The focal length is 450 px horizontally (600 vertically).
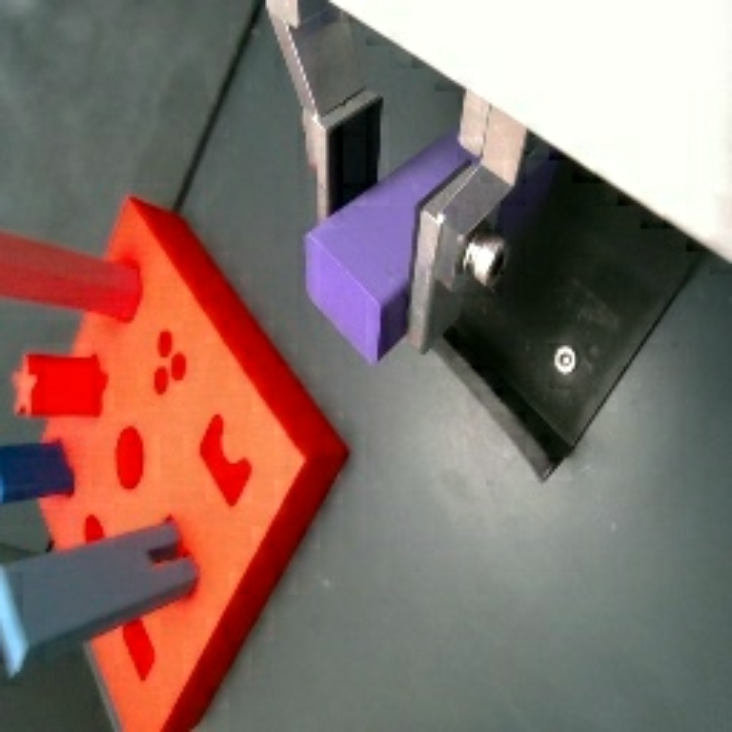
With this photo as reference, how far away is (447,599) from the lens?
260mm

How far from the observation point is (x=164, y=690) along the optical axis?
308 millimetres

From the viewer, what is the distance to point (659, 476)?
0.210m

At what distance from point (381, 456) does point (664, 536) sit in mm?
151

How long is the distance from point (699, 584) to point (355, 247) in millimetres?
195

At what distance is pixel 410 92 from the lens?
0.284m

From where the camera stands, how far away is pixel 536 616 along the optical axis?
9.28 inches

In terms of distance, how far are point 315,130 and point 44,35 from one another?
12.67 inches

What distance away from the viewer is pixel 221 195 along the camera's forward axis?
0.368 metres

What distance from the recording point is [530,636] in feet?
0.777

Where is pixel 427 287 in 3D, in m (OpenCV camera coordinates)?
(0.020, -0.017, 0.127)

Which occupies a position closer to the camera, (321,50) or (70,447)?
(321,50)

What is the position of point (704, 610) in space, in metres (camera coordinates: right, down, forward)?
(0.156, 0.081, 0.199)

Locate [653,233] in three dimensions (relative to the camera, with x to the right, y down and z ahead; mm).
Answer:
(138, -48, 206)

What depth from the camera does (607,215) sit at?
8.56 inches

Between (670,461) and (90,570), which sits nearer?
(670,461)

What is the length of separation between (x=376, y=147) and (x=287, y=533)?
7.85 inches

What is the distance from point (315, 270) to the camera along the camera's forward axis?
146mm

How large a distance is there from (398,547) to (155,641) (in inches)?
7.24

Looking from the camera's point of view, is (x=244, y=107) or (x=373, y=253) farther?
(x=244, y=107)

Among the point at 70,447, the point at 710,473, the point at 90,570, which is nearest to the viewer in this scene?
the point at 710,473

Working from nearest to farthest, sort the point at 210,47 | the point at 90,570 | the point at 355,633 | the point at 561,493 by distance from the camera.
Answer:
the point at 561,493, the point at 90,570, the point at 355,633, the point at 210,47

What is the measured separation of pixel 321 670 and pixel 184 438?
0.151m
